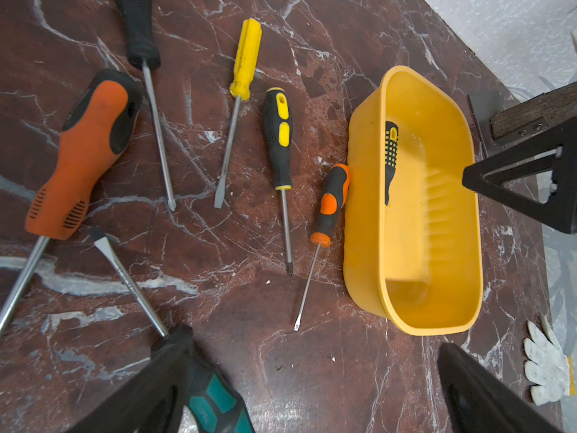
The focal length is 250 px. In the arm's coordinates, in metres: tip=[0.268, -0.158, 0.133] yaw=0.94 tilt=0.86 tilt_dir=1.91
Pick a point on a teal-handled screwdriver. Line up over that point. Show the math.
Teal-handled screwdriver: at (216, 405)
Where the gripper would land: (223, 312)
Error right in the picture ≈ -0.008 m
Error up in the picture ≈ -0.049 m
Picture right, in the arm's axes = (cos(yaw), sin(yaw)) = (cos(0.94), sin(0.94)) = (0.590, 0.808)
Picture up, in the arm's axes = (-sin(yaw), cos(yaw)) = (-0.808, 0.590)
Move = error right × picture right + error up × picture up = -0.008 × (0.590, 0.808) + (-0.049) × (-0.808, 0.590) = (0.035, -0.035) m
Target = tip + move = (0.268, -0.158) + (0.035, -0.035) = (0.303, -0.193) m
Length of the move = √(0.035² + (-0.035)²) = 0.049 m
Lined up already (within 0.02 m)? 0.049 ≥ 0.02, so no
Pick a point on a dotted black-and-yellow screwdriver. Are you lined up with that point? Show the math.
Dotted black-and-yellow screwdriver: at (276, 113)
Where the gripper would land: (223, 312)
Error right in the picture ≈ 0.027 m
Error up in the picture ≈ 0.153 m
Picture right, in the arm's axes = (cos(yaw), sin(yaw)) = (cos(0.94), sin(0.94)) = (0.590, 0.808)
Picture up, in the arm's axes = (-sin(yaw), cos(yaw)) = (-0.808, 0.590)
Move = error right × picture right + error up × picture up = 0.027 × (0.590, 0.808) + 0.153 × (-0.808, 0.590) = (-0.108, 0.112) m
Target = tip + move = (0.268, -0.158) + (-0.108, 0.112) = (0.160, -0.046) m
Length of the move = √((-0.108)² + 0.112²) = 0.156 m
Lined up (within 0.02 m)? 0.156 ≥ 0.02, so no
